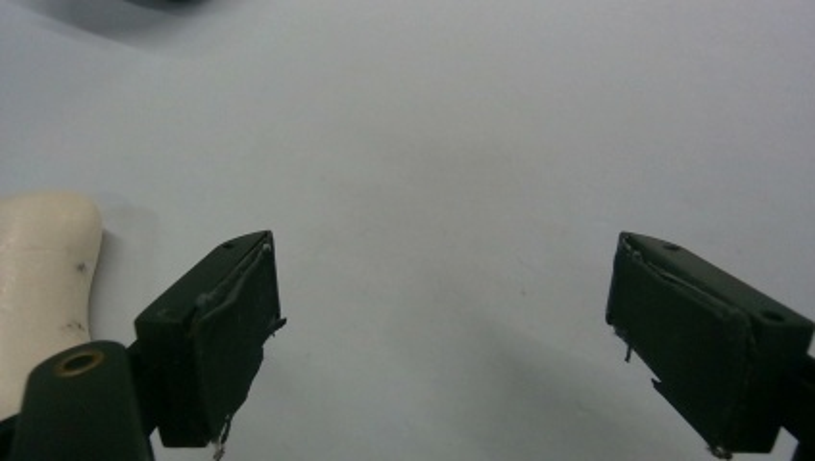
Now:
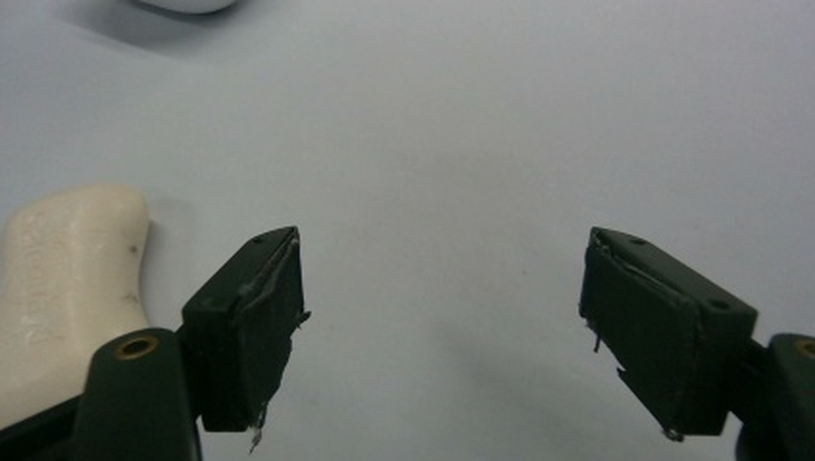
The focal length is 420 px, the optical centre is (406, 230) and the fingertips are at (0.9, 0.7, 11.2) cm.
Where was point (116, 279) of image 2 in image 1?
[57, 304]
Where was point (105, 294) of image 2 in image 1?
[43, 323]
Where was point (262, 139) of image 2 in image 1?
[234, 138]
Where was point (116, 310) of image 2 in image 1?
[56, 341]
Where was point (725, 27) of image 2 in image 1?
[731, 24]
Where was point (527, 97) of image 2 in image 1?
[525, 94]
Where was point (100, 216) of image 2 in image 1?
[41, 230]
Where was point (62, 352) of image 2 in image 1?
out of view
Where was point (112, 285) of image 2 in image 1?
[52, 311]
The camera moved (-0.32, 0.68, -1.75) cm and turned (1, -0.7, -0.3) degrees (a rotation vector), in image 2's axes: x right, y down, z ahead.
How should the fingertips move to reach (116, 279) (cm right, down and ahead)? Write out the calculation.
In image 1: (57, 304)
Lens distortion: small
Corrected for the turn = (57, 304) rotated by (-1, 0.7, 0.3) degrees = (64, 309)
Disparity in x = 64 − 116 = -52 px
Pixels from centre = 64 − 406 = -342 px
Depth = (focal length × move right − pixels from centre × move ahead) ÷ disparity = (420 × (-0.32) − (-342) × (-1.75)) ÷ (-52) = (-134.4 − 598.5) ÷ (-52) = -732.9 ÷ (-52) = 14.1 cm
Right of the camera ≈ -9.9 cm
Down from the camera ≈ 1.7 cm
Offset = (right, down, depth) − fingertips = (-9.9, 1.7, 14.1) − (0.9, 0.7, 11.2) = (-10.8, 1.0, 2.9) cm
Between the fingers? no
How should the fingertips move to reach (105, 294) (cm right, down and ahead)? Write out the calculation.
In image 1: (43, 323)
Lens distortion: small
Corrected for the turn = (43, 323) rotated by (-1, 0.7, 0.3) degrees = (50, 328)
Disparity in x = 50 − 105 = -55 px
Pixels from centre = 50 − 406 = -356 px
Depth = (focal length × move right − pixels from centre × move ahead) ÷ disparity = (420 × (-0.32) − (-356) × (-1.75)) ÷ (-55) = (-134.4 − 623) ÷ (-55) = -757.4 ÷ (-55) = 13.8 cm
Right of the camera = (x − centre x) × depth ÷ focal length = (105 − 406) × 13.8 ÷ 420 = -9.9 cm
Down from the camera = (y − centre y) × depth ÷ focal length = (294 − 230) × 13.8 ÷ 420 = 2.1 cm
Offset = (right, down, depth) − fingertips = (-9.9, 2.1, 13.8) − (0.9, 0.7, 11.2) = (-10.8, 1.4, 2.6) cm
Between the fingers? no
